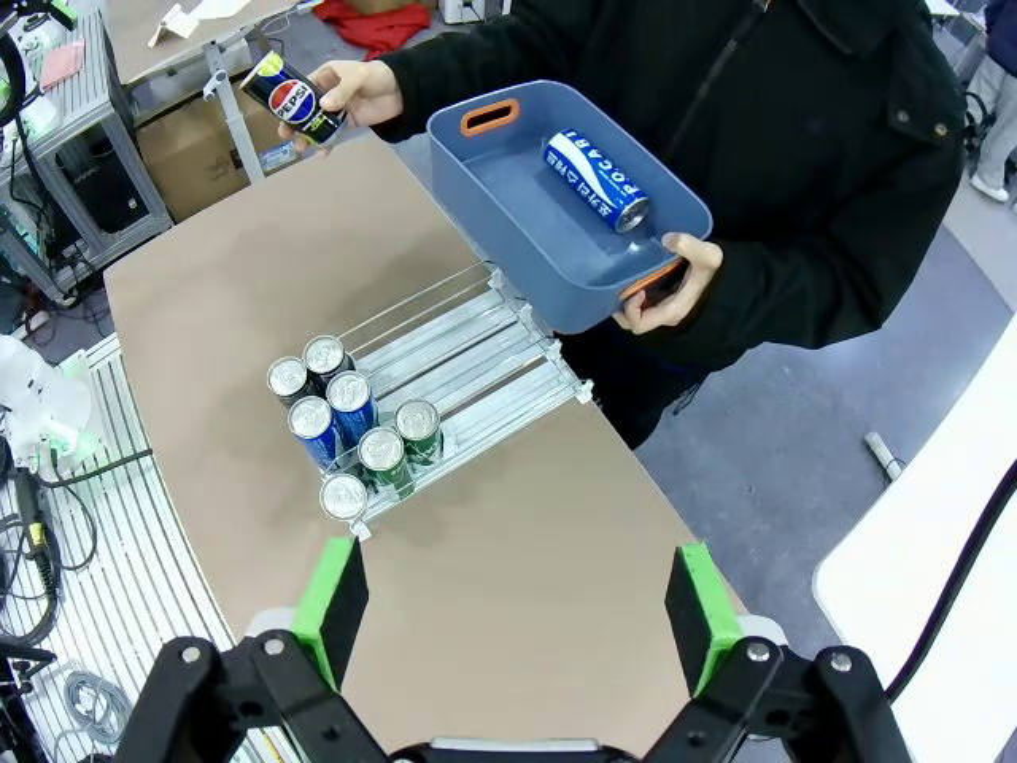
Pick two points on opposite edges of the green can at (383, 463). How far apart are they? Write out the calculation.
True span ~ 4.4 cm
Edges: (366, 468), (405, 458)
Span in the image = sqrt((405 - 366)**2 + (468 - 458)**2) = 40 px
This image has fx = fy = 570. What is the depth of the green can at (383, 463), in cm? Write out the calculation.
Depth = focal length * true span / span in the image = 570 * 4.4 / 40 = 62.7 cm
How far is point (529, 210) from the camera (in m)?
0.626
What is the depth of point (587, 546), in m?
0.731
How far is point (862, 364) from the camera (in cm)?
194.6
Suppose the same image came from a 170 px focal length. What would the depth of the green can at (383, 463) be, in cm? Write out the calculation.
Depth = focal length * true span / span in the image = 170 * 4.4 / 40 = 18.7 cm
